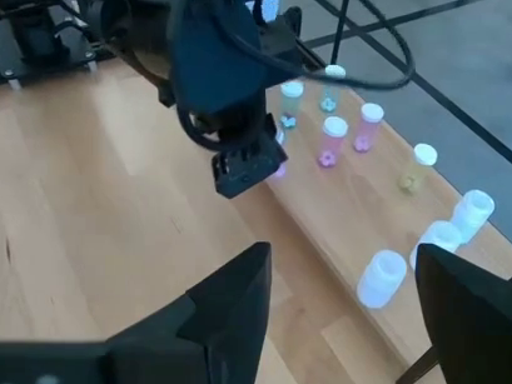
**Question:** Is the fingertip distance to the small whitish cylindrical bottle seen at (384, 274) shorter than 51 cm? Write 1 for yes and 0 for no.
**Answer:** 1

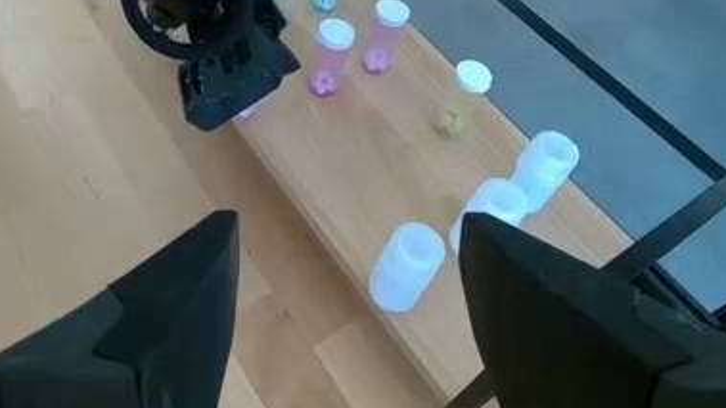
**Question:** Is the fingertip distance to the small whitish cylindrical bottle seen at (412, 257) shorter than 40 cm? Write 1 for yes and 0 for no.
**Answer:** 1

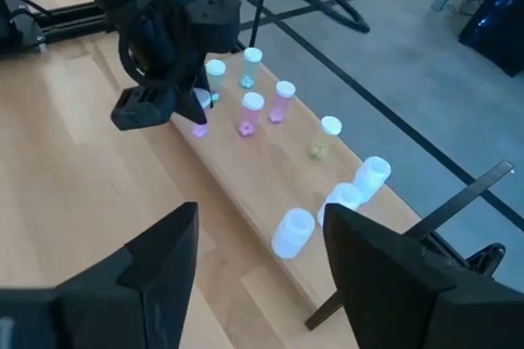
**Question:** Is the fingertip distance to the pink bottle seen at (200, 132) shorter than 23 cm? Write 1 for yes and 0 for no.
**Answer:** 0

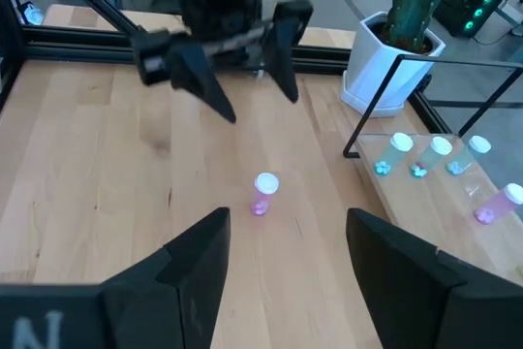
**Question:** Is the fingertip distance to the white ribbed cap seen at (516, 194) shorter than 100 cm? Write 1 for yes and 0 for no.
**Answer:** 1

